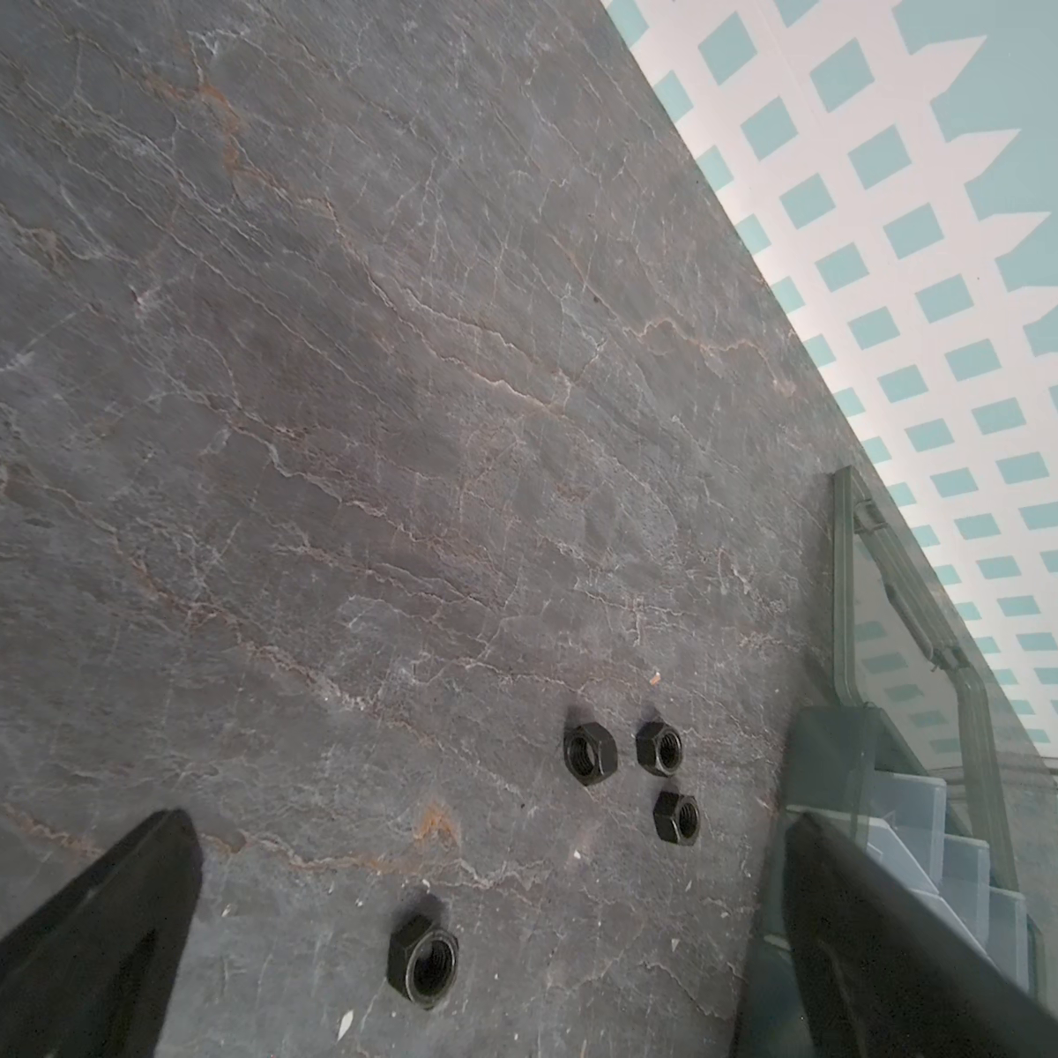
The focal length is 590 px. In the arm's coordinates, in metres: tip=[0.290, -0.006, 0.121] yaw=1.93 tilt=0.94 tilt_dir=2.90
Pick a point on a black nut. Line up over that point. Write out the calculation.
Black nut: pixel (421, 945)
Going straight down, the gripper lands at: (249, 772)
Error right in the picture ≈ 0.056 m
Error up in the picture ≈ -0.053 m
Picture right, in the arm's axes = (cos(yaw), sin(yaw)) = (cos(1.93), sin(1.93)) = (-0.352, 0.936)
Picture up, in the arm's axes = (-sin(yaw), cos(yaw)) = (-0.936, -0.352)
Move = error right × picture right + error up × picture up = 0.056 × (-0.352, 0.936) + (-0.053) × (-0.936, -0.352) = (0.030, 0.071) m
Target = tip + move = (0.290, -0.006) + (0.030, 0.071) = (0.320, 0.065) m
Distance to move = √(0.030² + 0.071²) = 0.077 m
Lined up before moving (within 0.02 m)? 0.077 ≥ 0.02, so no
